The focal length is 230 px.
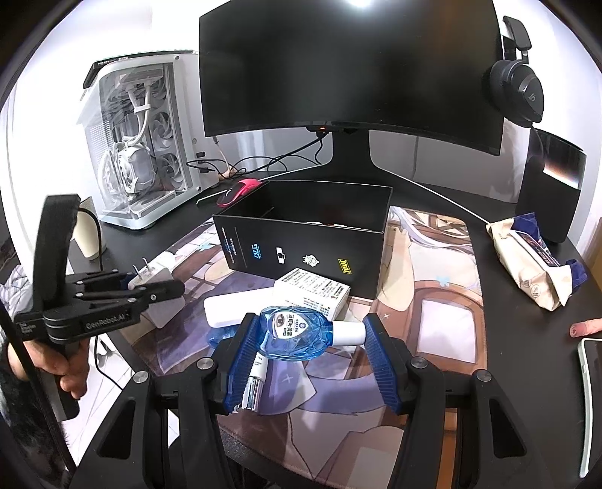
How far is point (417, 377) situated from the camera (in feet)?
0.214

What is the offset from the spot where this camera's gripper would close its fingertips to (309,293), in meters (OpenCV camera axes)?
(-0.002, -0.012, 0.052)

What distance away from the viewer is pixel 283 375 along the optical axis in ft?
0.516

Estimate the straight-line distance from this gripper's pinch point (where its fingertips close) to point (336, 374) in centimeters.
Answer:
5.6

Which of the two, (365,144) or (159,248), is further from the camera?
(365,144)

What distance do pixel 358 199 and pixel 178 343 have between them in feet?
0.845

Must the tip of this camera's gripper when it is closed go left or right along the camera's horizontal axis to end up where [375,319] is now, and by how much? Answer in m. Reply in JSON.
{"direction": "right", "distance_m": 0.031}

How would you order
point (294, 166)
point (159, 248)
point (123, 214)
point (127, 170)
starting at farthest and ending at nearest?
point (294, 166) → point (123, 214) → point (127, 170) → point (159, 248)

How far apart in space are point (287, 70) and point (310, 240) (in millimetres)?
341

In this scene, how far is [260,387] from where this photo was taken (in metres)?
0.142

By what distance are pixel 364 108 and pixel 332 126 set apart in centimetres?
6.5

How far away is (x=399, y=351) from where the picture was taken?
0.267ft

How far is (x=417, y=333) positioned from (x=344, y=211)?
0.179m

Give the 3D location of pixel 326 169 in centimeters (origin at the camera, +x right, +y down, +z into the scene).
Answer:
(3.7, -22.6, 53.7)

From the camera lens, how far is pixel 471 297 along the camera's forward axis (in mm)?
197

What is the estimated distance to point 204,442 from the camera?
40mm

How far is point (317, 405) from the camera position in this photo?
0.447 feet

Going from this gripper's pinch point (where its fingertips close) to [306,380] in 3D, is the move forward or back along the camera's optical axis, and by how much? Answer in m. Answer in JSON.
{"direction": "forward", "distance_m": 0.024}

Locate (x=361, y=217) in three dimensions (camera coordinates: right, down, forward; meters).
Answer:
(0.065, -0.057, 0.289)

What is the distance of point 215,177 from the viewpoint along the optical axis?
1.878 ft

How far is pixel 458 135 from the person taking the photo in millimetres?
262

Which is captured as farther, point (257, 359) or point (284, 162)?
point (284, 162)

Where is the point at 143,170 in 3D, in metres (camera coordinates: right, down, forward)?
(-0.399, -0.218, 0.410)

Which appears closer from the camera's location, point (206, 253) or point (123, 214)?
point (206, 253)

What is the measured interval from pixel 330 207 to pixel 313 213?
0.027 metres

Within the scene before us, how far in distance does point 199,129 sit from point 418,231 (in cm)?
54.2

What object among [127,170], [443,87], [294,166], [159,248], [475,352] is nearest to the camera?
[475,352]
